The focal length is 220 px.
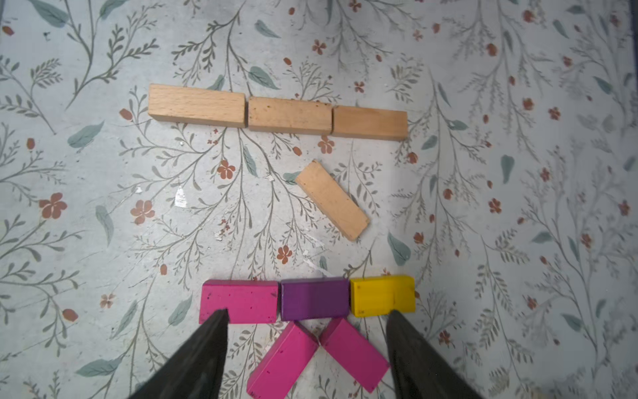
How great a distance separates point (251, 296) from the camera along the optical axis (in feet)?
0.601

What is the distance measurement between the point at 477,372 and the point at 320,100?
0.995 ft

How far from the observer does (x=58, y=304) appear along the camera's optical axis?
0.172 meters

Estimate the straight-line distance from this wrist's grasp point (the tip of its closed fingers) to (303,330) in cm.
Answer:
11.3

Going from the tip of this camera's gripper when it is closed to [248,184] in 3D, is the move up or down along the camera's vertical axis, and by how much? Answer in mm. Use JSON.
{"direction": "up", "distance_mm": 60}

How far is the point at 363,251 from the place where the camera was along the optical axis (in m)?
0.219

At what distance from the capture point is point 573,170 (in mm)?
271

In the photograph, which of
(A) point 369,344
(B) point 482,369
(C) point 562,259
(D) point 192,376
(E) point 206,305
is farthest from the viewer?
(C) point 562,259

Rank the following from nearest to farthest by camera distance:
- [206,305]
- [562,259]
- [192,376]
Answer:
[192,376] → [206,305] → [562,259]

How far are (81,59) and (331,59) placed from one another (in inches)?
8.66

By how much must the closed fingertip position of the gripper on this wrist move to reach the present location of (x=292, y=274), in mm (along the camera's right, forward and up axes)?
(-15, 110, -17)

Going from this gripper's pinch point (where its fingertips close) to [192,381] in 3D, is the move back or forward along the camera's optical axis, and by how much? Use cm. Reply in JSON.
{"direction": "back", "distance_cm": 3.1}

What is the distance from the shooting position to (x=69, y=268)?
176 millimetres

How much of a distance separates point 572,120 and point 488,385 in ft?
1.008

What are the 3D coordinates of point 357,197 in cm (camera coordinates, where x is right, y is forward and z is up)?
(4.8, 22.2, -0.2)

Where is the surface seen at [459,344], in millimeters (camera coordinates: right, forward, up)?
(153, 228, -141)

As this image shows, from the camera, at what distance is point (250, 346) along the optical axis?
19.4 cm

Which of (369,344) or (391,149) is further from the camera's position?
(391,149)

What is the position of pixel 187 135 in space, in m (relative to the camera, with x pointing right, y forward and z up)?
(-0.107, 0.198, 0.050)

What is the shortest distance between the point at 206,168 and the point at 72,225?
0.360 feet

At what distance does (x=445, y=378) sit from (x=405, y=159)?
0.665 feet

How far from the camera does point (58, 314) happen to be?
0.565 feet

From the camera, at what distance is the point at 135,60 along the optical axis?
19.6 centimetres

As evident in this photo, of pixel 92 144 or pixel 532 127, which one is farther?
pixel 532 127

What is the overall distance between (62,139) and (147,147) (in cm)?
6.3

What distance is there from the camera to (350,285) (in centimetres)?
21.1

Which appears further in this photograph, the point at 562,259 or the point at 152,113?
the point at 562,259
